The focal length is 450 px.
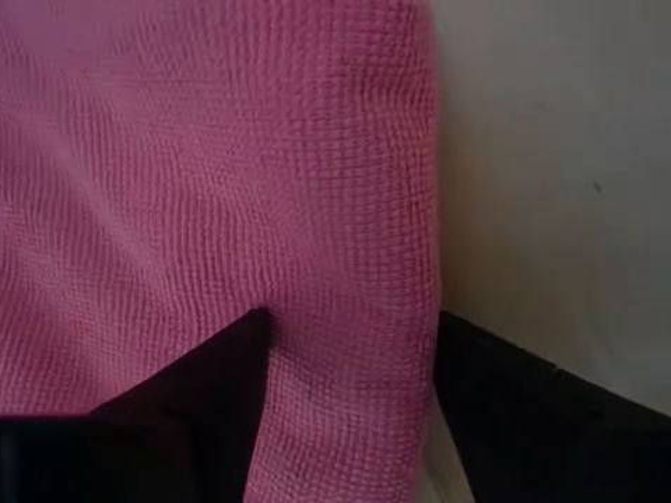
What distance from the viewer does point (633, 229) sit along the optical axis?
0.089 m

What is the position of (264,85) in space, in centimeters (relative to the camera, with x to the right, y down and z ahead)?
(-1.6, -3.7, 10.0)

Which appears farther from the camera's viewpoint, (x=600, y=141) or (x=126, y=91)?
(x=126, y=91)

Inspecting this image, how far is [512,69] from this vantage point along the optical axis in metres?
0.089

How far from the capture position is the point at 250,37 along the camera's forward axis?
99mm

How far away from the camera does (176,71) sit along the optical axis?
0.107 m

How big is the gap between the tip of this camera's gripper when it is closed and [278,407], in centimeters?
2.9

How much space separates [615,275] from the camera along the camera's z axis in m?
0.091

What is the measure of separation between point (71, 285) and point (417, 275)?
101 millimetres

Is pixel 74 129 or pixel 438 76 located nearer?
pixel 438 76

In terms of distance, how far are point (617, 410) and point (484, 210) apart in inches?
1.80

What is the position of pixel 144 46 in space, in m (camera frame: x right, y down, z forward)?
(-0.047, -0.050, 0.108)

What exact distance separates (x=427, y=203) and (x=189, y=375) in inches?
2.33

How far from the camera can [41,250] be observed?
0.131 meters

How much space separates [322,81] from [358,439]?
0.274 feet

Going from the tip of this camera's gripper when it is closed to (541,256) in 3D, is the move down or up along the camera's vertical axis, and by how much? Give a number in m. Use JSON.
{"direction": "up", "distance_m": 0.019}

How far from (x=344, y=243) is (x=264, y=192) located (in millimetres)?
23

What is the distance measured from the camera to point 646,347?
9.2cm

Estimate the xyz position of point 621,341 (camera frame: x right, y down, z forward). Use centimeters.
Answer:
(5.8, 1.8, 9.3)

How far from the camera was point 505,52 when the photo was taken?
0.292 ft

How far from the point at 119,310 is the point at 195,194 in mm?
42

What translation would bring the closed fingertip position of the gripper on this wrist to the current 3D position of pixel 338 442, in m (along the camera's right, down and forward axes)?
(-0.005, 0.027, 0.001)

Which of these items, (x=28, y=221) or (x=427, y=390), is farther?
(x=28, y=221)

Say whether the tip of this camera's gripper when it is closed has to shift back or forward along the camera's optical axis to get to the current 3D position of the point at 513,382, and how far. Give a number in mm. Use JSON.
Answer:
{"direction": "back", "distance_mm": 38}

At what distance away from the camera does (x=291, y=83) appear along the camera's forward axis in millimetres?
98
